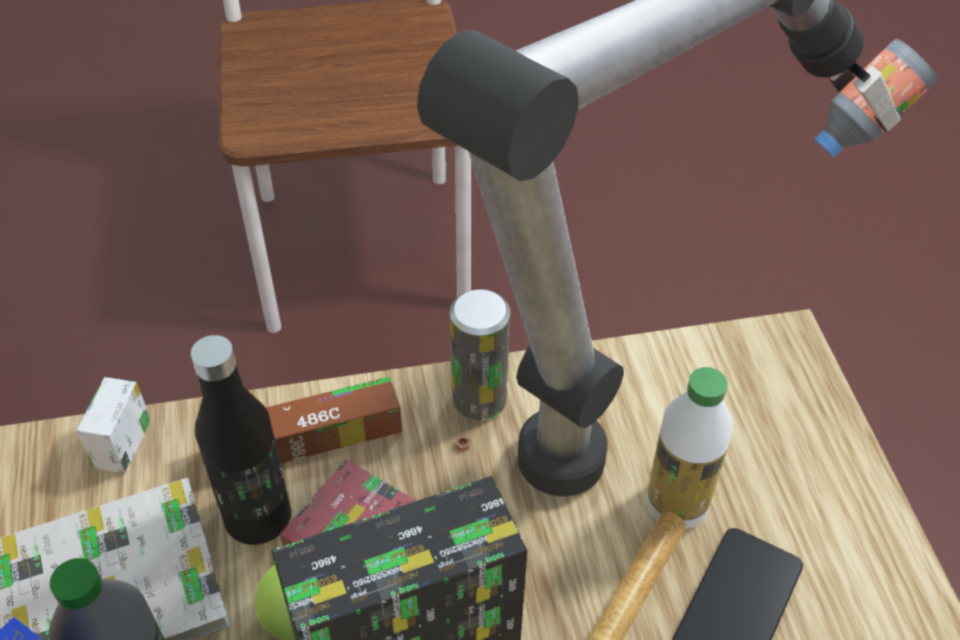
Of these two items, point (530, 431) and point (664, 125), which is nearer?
point (530, 431)

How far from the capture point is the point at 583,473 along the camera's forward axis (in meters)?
0.985

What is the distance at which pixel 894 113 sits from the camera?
3.862ft

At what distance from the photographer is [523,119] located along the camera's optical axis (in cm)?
58.7

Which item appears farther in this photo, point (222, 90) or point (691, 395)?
point (222, 90)

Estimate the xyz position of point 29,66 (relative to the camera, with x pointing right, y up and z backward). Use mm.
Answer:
(-1113, 627, -2756)

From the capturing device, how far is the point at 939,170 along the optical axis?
2.519m

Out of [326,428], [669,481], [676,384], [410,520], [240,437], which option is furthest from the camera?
[676,384]

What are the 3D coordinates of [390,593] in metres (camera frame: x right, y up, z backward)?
(-0.057, -0.175, -0.715)

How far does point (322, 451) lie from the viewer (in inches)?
40.75

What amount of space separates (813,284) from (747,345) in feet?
4.062

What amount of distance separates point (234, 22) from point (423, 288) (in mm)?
630

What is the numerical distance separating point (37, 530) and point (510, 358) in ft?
1.514

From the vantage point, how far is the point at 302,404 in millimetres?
1024

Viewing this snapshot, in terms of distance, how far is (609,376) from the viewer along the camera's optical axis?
2.985ft

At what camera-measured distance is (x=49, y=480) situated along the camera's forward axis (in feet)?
3.336

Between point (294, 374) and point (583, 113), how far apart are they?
3.249 ft
